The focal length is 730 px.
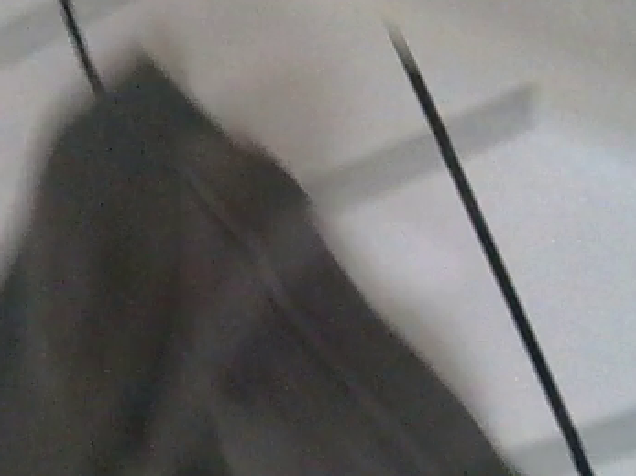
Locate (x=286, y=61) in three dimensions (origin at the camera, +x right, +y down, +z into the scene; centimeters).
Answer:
(-1.1, -5.7, 24.3)

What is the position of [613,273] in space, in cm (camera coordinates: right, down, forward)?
(8.5, 1.1, 21.7)

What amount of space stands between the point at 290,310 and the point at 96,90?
104 mm

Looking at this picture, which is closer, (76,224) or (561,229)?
(561,229)

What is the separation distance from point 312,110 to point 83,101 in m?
0.08

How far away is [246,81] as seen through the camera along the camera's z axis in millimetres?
245

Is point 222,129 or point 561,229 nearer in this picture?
point 561,229

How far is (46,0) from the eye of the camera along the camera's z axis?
0.26 metres

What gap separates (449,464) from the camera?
0.706ft

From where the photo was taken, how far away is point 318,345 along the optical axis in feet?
0.74

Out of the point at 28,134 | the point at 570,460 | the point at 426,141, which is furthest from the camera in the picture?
the point at 28,134

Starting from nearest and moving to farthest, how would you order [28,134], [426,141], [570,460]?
[570,460], [426,141], [28,134]

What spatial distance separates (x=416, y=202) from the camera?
229 millimetres

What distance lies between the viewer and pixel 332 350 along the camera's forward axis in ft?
0.74

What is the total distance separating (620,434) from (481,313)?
0.05 meters

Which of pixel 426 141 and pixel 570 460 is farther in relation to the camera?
pixel 426 141

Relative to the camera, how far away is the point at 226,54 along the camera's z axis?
24.7 cm

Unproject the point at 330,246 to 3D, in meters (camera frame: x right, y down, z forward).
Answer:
(0.004, 0.003, 0.231)

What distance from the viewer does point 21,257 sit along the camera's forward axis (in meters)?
0.25

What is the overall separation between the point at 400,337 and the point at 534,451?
0.167 ft

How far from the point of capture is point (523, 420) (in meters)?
0.21

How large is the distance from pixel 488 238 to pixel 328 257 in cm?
4.9

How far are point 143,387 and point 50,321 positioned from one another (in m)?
0.04
